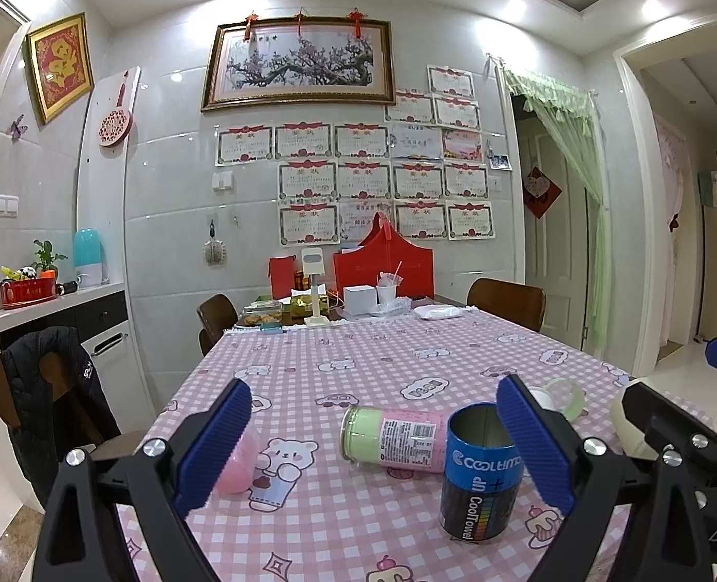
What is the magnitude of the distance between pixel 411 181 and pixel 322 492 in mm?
1430

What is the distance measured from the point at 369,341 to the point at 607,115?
2330 mm

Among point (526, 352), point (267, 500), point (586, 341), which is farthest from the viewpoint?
point (586, 341)

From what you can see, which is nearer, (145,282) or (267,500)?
(267,500)

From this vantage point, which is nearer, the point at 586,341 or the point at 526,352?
the point at 526,352

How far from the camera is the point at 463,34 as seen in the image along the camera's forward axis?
4.516 ft

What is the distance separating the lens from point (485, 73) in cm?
143.5

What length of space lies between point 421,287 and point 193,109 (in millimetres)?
1393

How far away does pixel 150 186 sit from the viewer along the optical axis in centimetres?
124.6

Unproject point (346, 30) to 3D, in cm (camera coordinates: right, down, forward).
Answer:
(-7.8, -137.3, 126.6)

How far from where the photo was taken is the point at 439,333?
800mm

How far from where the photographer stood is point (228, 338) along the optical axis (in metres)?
0.84

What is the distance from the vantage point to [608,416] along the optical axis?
12.61 inches

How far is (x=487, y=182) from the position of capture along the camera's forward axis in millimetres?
1530

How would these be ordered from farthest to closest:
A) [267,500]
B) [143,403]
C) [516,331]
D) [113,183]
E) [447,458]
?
[143,403] > [113,183] > [516,331] > [267,500] > [447,458]

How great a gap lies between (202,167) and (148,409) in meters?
1.25

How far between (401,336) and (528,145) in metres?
2.21

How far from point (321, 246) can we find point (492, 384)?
1.09 meters

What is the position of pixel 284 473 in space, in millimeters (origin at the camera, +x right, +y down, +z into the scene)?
(-84, 203, 308)

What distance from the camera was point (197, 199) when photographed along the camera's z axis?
4.280 feet

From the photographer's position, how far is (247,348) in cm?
75.4

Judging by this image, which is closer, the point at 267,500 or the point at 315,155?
the point at 267,500

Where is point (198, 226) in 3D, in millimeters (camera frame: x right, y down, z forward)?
(-741, -294, 1325)
